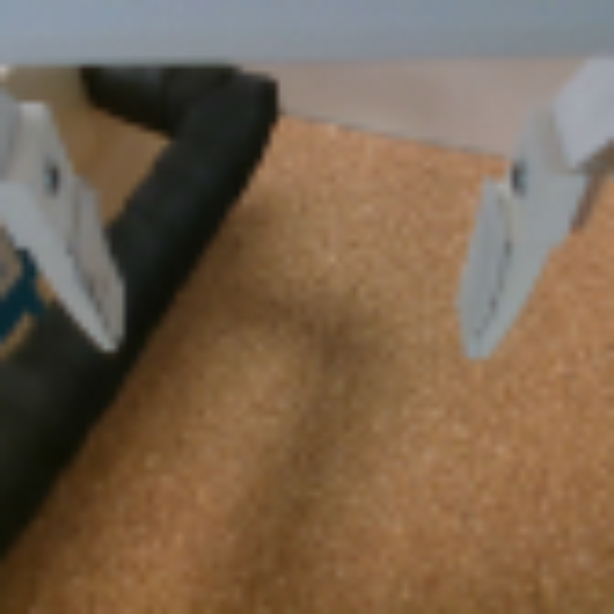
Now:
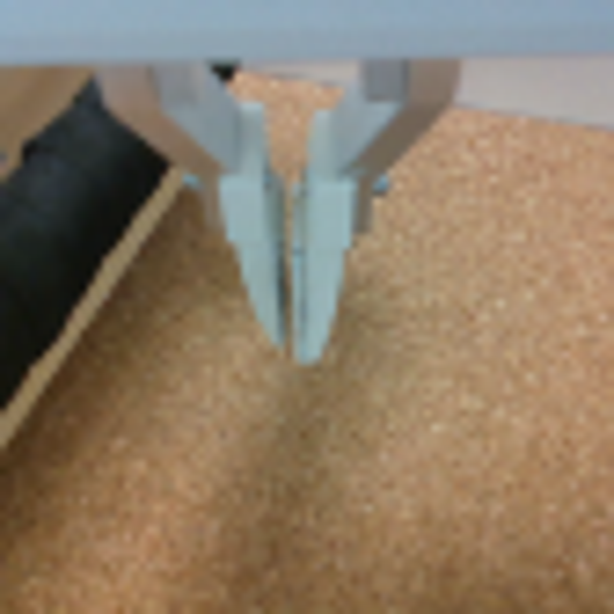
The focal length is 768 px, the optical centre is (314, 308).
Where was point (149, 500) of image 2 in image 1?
[177, 512]
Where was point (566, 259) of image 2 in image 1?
[553, 300]
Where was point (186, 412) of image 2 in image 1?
[209, 434]
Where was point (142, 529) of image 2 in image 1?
[170, 538]
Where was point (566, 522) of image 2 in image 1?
[538, 541]
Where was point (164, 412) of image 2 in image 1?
[190, 434]
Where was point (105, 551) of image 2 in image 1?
[138, 556]
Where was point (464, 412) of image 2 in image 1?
[453, 440]
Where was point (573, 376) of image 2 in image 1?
[553, 409]
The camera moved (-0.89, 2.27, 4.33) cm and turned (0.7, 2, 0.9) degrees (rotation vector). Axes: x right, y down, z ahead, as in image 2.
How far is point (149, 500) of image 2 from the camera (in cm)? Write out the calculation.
Match in image 1: (177, 512)
Lens distortion: small
Without the rotation = (177, 512) rotated by (-0.7, -2, -0.9) degrees = (152, 526)
Disparity in y = 526 − 500 = 26 px
Pixels from centre = 526 − 308 = 218 px
Depth = (focal length × move down − pixels from centre × move ahead) / disparity = (768 × 2.27 − 218 × 4.33) / 26 = (1743.36 − 943.94) / 26 = 799.42 / 26 = 30.7 cm
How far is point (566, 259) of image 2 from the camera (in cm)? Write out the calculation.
Match in image 1: (553, 300)
Lens distortion: small
Without the rotation = (553, 300) rotated by (-0.7, -2, -0.9) degrees = (524, 306)
Disparity in y = 306 − 259 = 47 px
Pixels from centre = 306 − 308 = -2 px
Depth = (focal length × move down − pixels from centre × move ahead) / disparity = (768 × 2.27 − (-2) × 4.33) / 47 = (1743.36 − (-8.66)) / 47 = 1752.02 / 47 = 37.3 cm
